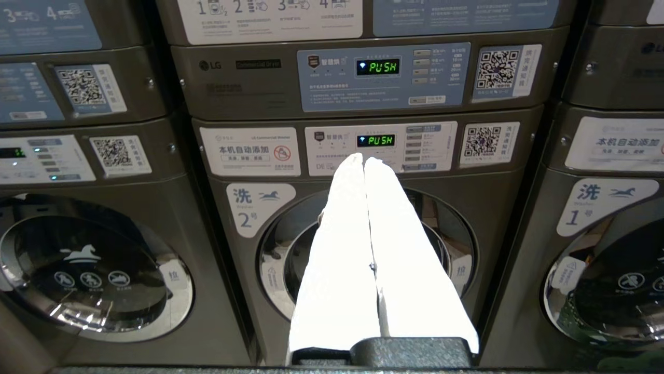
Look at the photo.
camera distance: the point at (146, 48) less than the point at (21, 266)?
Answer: yes
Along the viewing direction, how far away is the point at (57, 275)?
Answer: about 35.8 in
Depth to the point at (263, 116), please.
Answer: about 24.6 in
